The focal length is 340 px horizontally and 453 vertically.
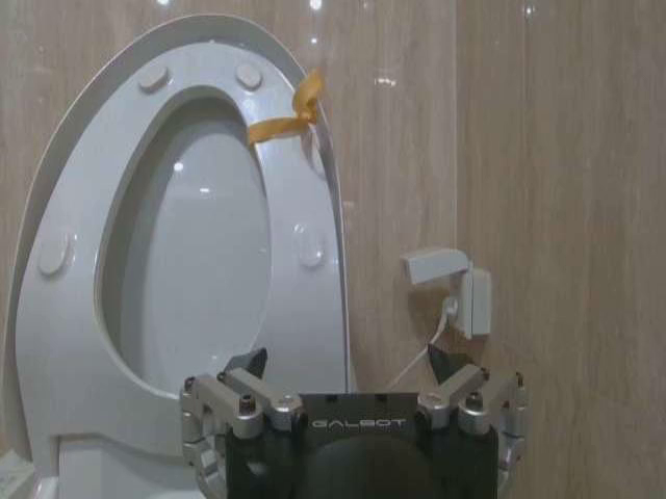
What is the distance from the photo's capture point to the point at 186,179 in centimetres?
47.0

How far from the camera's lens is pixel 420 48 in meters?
0.74

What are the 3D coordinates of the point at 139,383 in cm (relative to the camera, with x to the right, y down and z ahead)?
(-22.5, 11.4, 37.8)

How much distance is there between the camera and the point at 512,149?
548 millimetres

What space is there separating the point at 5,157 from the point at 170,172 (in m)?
0.49

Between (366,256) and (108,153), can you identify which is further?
(366,256)

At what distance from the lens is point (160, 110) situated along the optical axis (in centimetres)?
44.5

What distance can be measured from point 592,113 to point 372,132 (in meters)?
0.41

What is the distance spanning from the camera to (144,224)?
0.45m

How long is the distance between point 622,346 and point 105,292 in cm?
57.4

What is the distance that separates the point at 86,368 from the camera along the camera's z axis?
374 millimetres

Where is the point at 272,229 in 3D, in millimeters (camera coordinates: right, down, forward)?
(-77, -18, 399)

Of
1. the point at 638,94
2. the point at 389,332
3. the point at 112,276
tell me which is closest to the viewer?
the point at 638,94

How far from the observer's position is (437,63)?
740mm

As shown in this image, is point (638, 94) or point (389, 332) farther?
point (389, 332)

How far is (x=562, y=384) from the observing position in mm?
415

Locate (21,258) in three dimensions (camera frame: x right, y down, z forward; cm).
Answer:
(-38.7, 0.9, 40.6)

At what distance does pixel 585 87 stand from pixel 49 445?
2.325 ft

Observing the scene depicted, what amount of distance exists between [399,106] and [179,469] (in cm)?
63.4

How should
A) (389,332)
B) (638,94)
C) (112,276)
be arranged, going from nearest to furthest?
(638,94)
(112,276)
(389,332)

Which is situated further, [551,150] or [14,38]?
[14,38]

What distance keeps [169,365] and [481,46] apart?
69.4 centimetres

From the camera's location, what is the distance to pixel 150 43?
48.7cm
